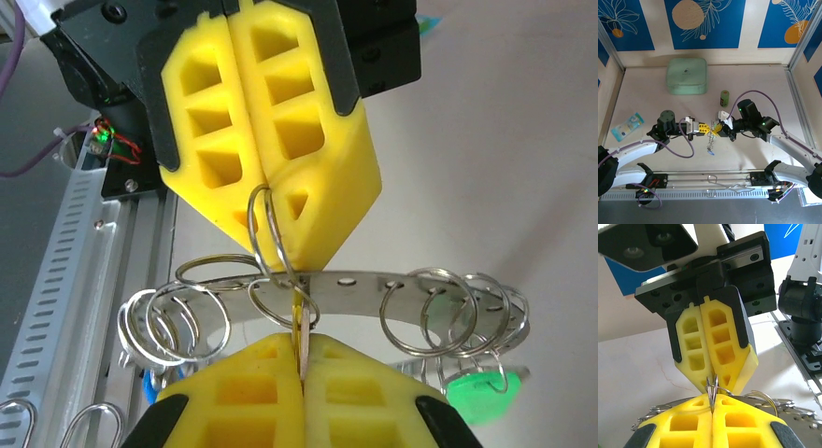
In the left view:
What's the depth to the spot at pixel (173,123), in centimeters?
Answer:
roughly 9.0cm
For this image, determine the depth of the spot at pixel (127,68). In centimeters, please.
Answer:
roughly 11.6cm
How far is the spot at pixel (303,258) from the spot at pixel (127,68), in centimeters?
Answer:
roughly 8.6cm
